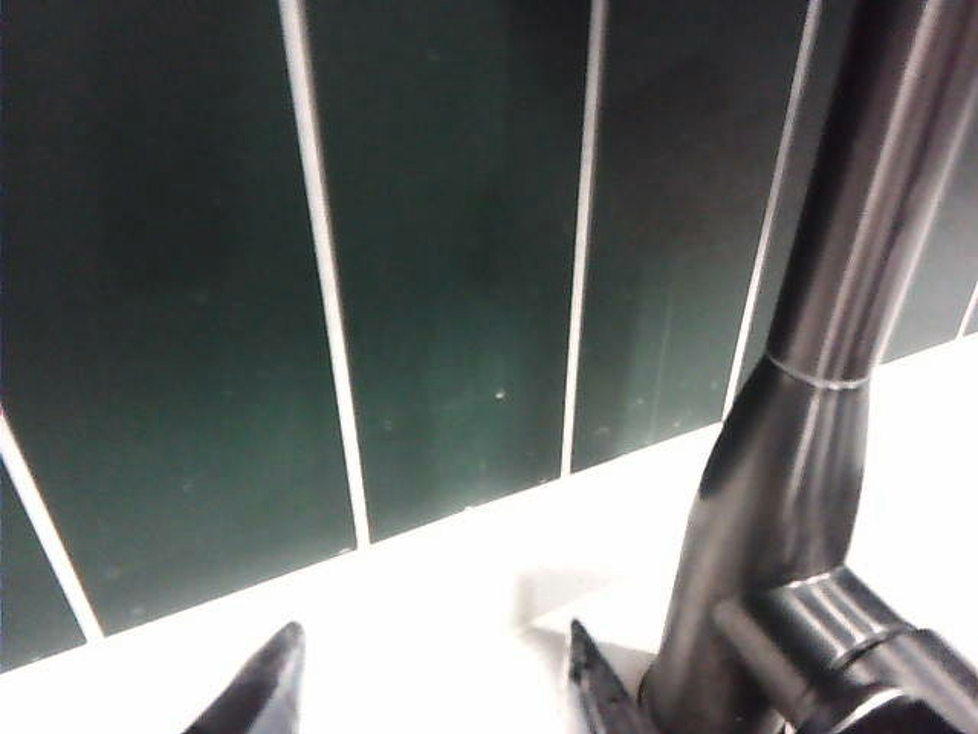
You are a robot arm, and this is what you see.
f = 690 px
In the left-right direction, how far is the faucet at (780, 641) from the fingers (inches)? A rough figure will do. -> 3 right
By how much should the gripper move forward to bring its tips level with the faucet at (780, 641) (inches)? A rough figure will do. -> 2
